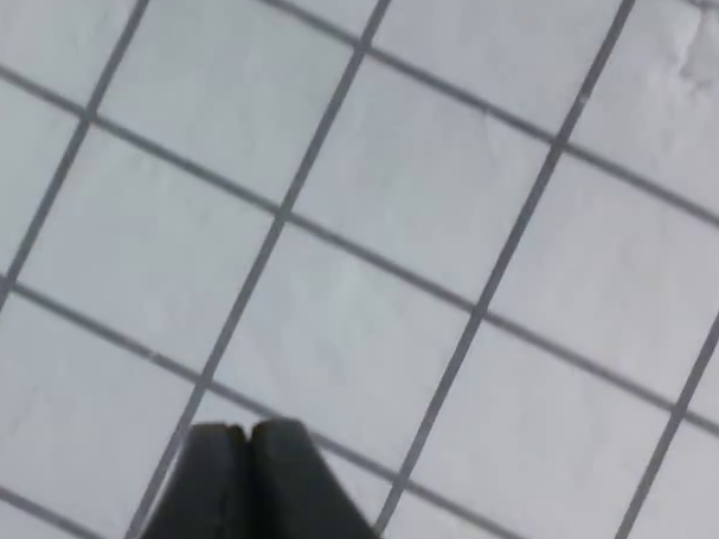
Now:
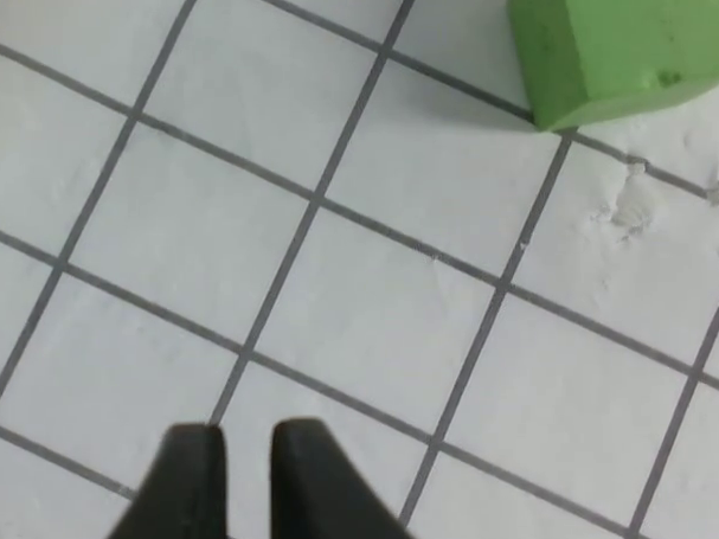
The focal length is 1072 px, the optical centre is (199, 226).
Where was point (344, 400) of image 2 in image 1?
[384, 267]
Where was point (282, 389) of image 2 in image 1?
[320, 254]
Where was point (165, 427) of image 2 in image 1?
[197, 288]
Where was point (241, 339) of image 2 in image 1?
[278, 199]
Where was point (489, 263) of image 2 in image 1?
[546, 119]
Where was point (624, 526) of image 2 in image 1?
[672, 402]
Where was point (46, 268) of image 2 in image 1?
[73, 119]
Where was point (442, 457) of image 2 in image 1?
[485, 326]
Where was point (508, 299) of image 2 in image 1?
[564, 158]
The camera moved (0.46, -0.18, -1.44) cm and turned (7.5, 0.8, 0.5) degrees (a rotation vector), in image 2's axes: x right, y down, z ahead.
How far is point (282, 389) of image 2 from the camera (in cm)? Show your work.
In image 1: (320, 254)
Lens distortion: small
With the camera's turn undone = (320, 254) rotated by (-7.5, -0.8, -0.5) degrees = (307, 395)
Parallax in x = 307 - 282 = 25 px
Pixels from centre = 307 - 199 = 108 px
Depth = (focal length * move right - pixels from centre * move ahead) / parallax = (1072 * 0.46 - 108 * (-1.44)) / 25 = (493.12 - (-155.52)) / 25 = 648.64 / 25 = 25.9 cm
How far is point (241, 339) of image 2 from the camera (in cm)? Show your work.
In image 1: (278, 199)
Lens distortion: small
With the camera's turn undone = (278, 199) rotated by (-7.5, -0.8, -0.5) degrees = (264, 339)
Parallax in x = 264 - 241 = 23 px
Pixels from centre = 264 - 199 = 65 px
Depth = (focal length * move right - pixels from centre * move ahead) / parallax = (1072 * 0.46 - 65 * (-1.44)) / 23 = (493.12 - (-93.6)) / 23 = 586.72 / 23 = 25.5 cm
